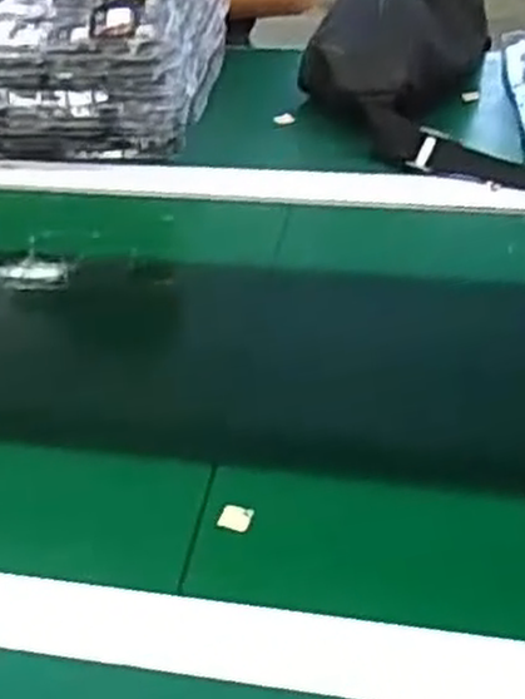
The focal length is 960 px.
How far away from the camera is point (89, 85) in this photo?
807mm

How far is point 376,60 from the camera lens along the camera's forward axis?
0.848 metres

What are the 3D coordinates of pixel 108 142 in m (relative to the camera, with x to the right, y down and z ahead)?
(-0.135, -0.180, 0.847)

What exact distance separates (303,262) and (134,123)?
194 millimetres

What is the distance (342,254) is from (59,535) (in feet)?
1.242

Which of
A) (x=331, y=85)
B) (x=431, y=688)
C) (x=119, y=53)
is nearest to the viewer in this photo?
(x=431, y=688)

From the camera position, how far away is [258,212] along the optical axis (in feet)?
2.903

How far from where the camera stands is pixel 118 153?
853mm

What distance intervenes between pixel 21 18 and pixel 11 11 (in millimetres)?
17

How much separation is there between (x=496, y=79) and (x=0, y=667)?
77.8cm

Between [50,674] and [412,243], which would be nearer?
[50,674]

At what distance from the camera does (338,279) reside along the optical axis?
2.943ft

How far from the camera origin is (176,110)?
32.56 inches

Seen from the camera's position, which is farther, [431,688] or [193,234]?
[193,234]

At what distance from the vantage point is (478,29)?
3.177ft

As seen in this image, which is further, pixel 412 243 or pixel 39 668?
pixel 412 243

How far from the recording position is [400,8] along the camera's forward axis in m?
0.868

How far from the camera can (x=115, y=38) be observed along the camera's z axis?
0.781 meters

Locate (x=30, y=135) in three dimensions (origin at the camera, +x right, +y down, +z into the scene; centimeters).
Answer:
(-20.5, -18.8, 85.6)

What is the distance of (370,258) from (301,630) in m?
0.461

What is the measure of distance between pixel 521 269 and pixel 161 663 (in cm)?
49.7

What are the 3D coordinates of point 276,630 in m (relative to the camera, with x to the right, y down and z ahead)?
(0.007, 0.138, 0.466)

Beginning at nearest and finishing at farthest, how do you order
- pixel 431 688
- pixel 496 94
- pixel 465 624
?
pixel 431 688 < pixel 465 624 < pixel 496 94
